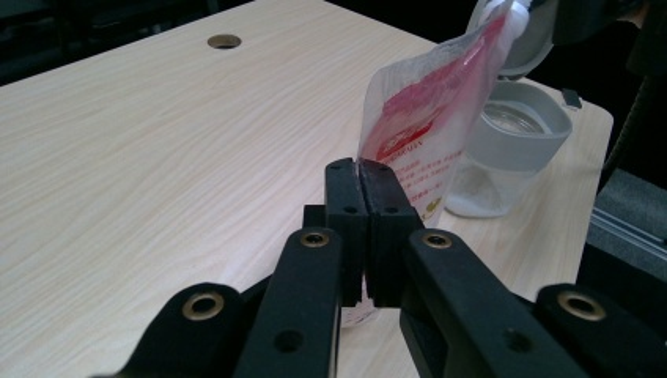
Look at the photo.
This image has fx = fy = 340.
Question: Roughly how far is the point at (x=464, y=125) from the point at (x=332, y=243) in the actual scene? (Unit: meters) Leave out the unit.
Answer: 0.081

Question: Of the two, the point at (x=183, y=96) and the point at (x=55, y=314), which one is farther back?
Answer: point at (x=183, y=96)

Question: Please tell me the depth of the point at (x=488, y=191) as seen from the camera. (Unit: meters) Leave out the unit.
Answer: 0.303

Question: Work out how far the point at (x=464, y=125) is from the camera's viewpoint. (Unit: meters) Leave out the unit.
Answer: 0.129

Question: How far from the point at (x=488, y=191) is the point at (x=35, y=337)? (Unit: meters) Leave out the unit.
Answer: 0.354

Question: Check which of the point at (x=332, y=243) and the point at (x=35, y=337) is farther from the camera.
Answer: point at (x=35, y=337)

